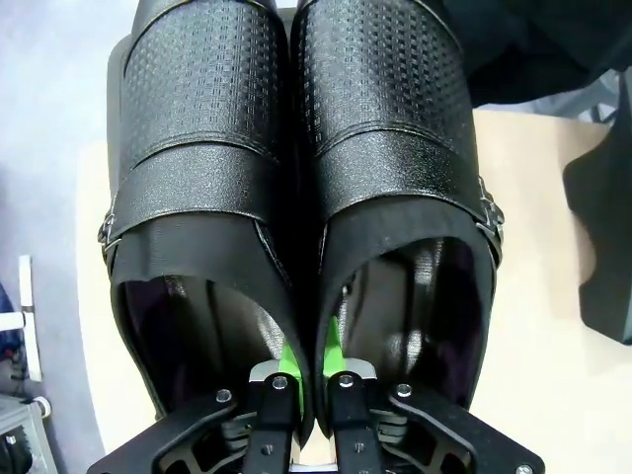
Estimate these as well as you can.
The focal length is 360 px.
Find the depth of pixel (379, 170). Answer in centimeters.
Approx. 11.0 centimeters

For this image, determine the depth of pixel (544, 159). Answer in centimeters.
Approx. 30.5 centimeters

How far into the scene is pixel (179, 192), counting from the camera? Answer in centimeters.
Approx. 10.3 centimeters

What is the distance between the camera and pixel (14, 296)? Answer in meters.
Approx. 1.099 meters

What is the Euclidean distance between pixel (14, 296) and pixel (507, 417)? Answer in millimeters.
Approx. 1655 millimeters

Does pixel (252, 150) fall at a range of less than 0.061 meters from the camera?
No

